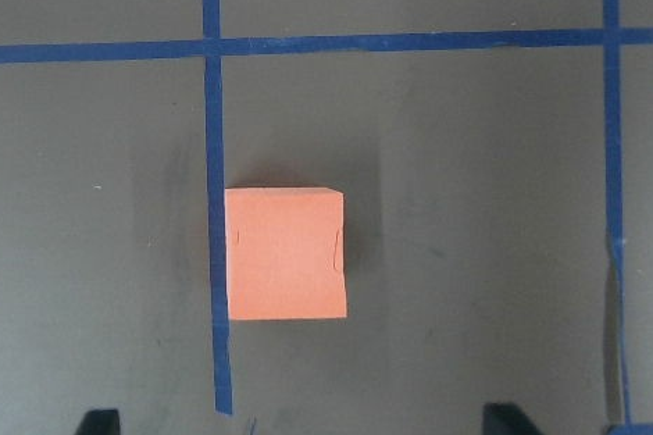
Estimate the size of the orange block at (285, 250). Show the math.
Physical size ≈ 6.5 cm
Edge pixels: (284, 189), (287, 319)
Size in the image = √((287 − 284)² + (319 − 189)²) = 130 px
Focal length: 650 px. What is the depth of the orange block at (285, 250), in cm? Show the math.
Depth = focal length × physical size ÷ size in the image = 650 × 6.5 ÷ 130 = 32.5 cm
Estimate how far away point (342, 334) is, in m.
0.382
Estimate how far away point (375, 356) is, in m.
0.383
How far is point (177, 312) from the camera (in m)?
0.377
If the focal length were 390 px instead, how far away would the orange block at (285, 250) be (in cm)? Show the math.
Depth = focal length × physical size ÷ size in the image = 390 × 6.5 ÷ 130 = 19.5 cm
